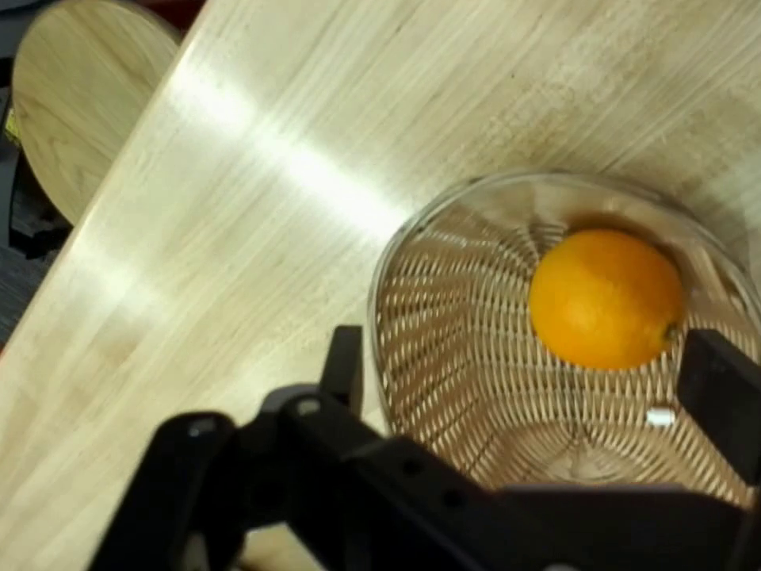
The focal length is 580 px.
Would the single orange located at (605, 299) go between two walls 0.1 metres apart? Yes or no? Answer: yes
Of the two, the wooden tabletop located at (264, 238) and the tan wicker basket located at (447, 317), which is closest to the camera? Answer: tan wicker basket
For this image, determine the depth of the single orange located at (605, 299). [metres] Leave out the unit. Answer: 0.205
